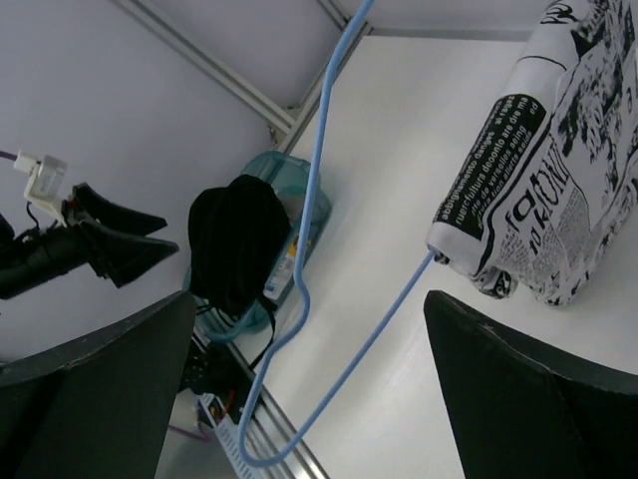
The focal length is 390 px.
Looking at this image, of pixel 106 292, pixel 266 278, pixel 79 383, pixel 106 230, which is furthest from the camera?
pixel 106 292

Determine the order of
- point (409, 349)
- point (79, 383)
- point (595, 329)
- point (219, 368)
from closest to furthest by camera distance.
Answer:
point (79, 383)
point (595, 329)
point (409, 349)
point (219, 368)

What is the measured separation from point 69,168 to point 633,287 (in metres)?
0.86

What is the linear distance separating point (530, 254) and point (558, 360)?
8.19 inches

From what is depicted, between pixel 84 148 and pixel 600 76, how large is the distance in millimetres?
768

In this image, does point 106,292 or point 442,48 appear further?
point 106,292

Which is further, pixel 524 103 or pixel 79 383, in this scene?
pixel 524 103

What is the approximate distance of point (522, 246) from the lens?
0.845 feet

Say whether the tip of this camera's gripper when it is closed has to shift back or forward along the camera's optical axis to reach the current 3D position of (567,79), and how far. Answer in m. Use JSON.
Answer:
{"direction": "forward", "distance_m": 0.096}

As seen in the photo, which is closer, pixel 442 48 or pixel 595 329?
pixel 595 329

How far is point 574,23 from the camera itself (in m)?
0.25

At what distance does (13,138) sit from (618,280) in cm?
88.9

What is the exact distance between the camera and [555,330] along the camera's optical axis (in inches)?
17.12

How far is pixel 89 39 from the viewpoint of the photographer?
644 mm

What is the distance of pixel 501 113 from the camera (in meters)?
0.24

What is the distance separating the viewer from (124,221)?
551mm

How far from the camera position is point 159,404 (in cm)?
11.5

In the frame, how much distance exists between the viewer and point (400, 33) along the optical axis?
0.80m

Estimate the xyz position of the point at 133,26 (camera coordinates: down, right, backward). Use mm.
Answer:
(-375, -323, -670)

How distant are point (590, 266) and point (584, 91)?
0.656 ft

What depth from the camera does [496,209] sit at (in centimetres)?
23.5

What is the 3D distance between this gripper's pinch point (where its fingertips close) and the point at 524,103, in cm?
18.9

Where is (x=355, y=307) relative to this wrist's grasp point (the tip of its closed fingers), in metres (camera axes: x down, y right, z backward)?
(0.083, 0.062, -0.472)

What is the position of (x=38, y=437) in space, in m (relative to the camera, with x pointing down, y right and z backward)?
(0.033, -0.047, -0.065)

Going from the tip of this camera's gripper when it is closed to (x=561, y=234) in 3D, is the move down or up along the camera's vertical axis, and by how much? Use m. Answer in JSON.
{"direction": "up", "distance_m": 0.027}

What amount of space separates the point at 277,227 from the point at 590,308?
44.8 cm

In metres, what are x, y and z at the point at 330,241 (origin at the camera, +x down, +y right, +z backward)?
(-0.002, 0.021, -0.708)
